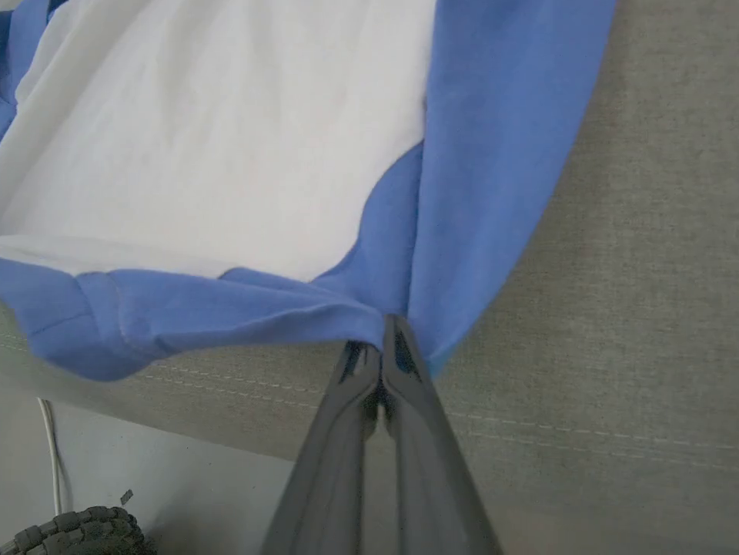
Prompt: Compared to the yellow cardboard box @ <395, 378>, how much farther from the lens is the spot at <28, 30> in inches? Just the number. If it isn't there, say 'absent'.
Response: absent

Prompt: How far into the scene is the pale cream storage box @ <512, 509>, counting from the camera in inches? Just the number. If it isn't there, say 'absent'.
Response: absent

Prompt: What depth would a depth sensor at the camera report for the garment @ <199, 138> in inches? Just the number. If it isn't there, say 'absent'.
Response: 8.2

